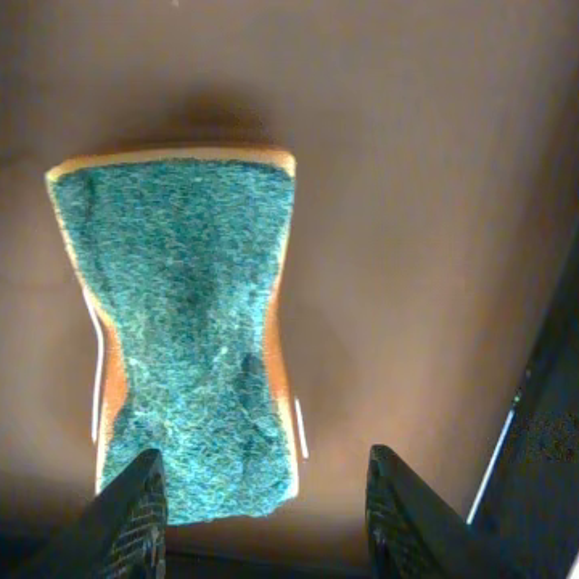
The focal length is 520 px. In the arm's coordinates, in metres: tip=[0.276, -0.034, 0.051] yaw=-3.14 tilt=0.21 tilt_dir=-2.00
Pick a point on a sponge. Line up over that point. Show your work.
Sponge: pixel (174, 214)
Where the gripper would land: (254, 394)
Offset right in the image ≈ -0.017 m
Offset up in the image ≈ 0.043 m
Image right, in the arm's axes = (cos(yaw), sin(yaw)) = (cos(-3.14), sin(-3.14)) = (-1.000, -0.002)
Image up, in the arm's axes = (-sin(yaw), cos(yaw)) = (0.002, -1.000)
Move = offset right × image right + offset up × image up = -0.017 × (-1.000, -0.002) + 0.043 × (0.002, -1.000) = (0.017, -0.043) m
New position = tip + move = (0.276, -0.034) + (0.017, -0.043) = (0.293, -0.077) m
Length of the move = √(0.017² + (-0.043)²) = 0.046 m
Lined up to begin with (within 0.02 m)? 0.046 ≥ 0.02, so no
